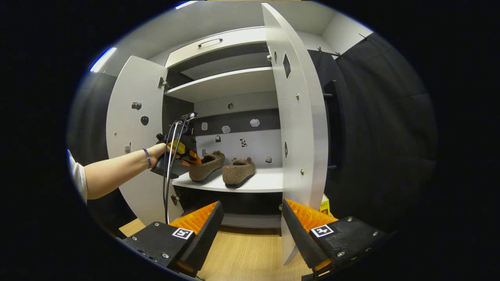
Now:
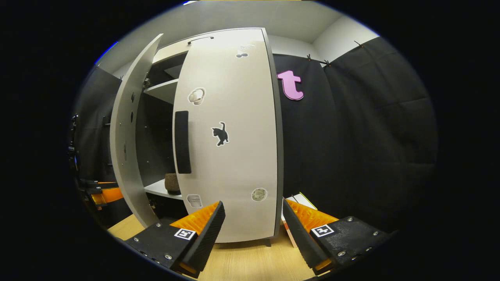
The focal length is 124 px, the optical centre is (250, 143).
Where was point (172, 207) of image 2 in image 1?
[197, 197]
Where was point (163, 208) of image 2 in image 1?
[188, 199]
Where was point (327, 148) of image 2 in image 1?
[344, 141]
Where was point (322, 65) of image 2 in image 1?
[334, 57]
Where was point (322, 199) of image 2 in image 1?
[338, 192]
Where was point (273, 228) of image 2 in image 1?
hidden
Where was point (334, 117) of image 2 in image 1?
[350, 110]
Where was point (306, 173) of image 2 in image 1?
hidden
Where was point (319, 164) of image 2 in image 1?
[336, 157]
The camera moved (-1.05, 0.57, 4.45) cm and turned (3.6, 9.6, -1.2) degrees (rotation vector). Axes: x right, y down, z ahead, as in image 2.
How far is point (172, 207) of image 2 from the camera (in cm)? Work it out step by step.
Same point in image 1: (197, 197)
Lens distortion: too large to triangulate
Depth ~ 48.9 cm
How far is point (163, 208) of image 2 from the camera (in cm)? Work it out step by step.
Same point in image 1: (188, 199)
Lens distortion: too large to triangulate
Depth ~ 41.6 cm
